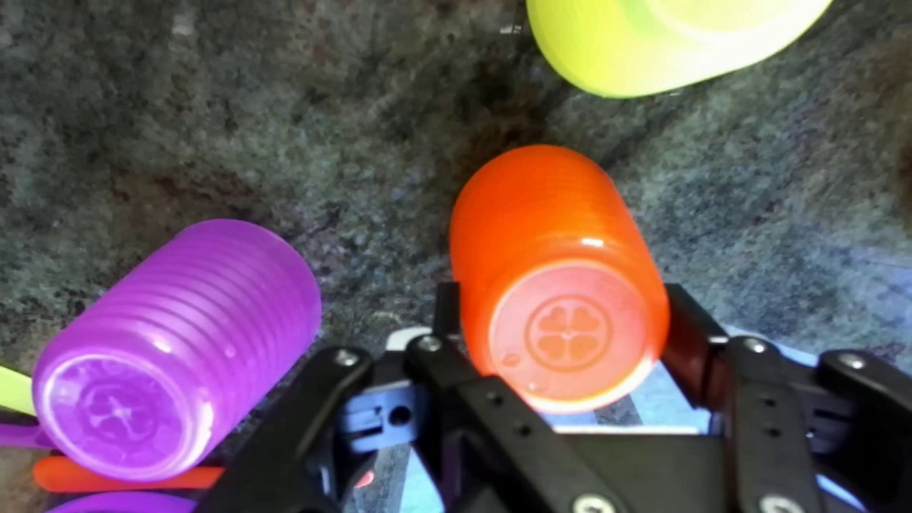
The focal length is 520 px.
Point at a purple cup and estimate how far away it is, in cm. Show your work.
Position in the image: (199, 313)
Endpoints: (98, 299), (233, 428)
Size in pixels = √((233 − 98)² + (428 − 299)²) = 187 px
Physical size ≈ 5.9 cm
Distance = focal length × physical size ÷ size in pixels = 520 × 5.9 ÷ 187 = 16.4 cm
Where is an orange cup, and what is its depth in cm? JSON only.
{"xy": [527, 206], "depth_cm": 16.3}
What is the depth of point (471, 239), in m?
0.176
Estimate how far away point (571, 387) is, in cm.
15.3
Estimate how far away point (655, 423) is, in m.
0.254
